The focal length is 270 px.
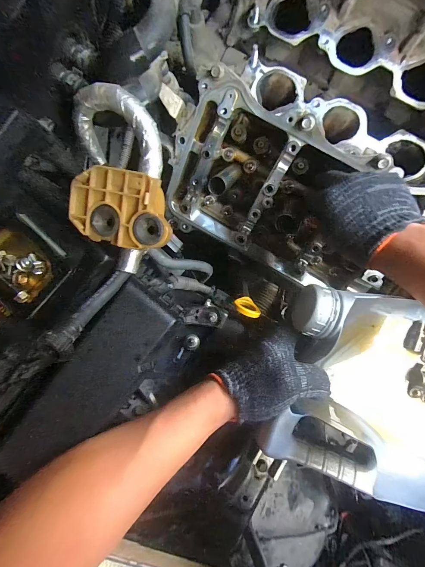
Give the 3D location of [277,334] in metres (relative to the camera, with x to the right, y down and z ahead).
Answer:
(0.068, 0.055, 0.292)

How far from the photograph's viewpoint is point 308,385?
24.7 centimetres

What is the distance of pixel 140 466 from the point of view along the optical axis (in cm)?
23.6

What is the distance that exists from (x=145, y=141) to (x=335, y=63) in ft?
1.169

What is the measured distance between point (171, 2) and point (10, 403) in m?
0.449

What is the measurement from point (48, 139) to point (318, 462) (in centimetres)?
43.2

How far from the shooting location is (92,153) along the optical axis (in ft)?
0.901

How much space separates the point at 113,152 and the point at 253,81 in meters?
0.267

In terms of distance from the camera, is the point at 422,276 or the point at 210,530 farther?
the point at 210,530

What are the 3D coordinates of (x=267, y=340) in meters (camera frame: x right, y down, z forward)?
(0.057, 0.060, 0.285)

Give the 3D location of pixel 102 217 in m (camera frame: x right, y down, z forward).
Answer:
(-0.097, -0.057, 0.235)

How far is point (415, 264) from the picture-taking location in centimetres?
26.8

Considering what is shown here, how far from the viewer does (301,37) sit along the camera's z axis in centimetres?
41.0

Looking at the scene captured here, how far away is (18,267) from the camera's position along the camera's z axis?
230mm

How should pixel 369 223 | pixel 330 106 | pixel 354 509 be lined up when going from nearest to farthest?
pixel 369 223 → pixel 330 106 → pixel 354 509

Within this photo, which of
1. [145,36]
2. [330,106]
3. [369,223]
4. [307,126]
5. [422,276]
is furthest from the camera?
[330,106]

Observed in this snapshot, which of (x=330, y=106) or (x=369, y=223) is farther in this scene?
(x=330, y=106)

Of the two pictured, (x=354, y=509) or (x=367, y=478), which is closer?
(x=367, y=478)

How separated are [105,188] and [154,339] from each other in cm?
13.9

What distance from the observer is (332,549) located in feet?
1.637

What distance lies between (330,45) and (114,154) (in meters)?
0.365

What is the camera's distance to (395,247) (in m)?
0.282

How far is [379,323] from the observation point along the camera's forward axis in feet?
1.120
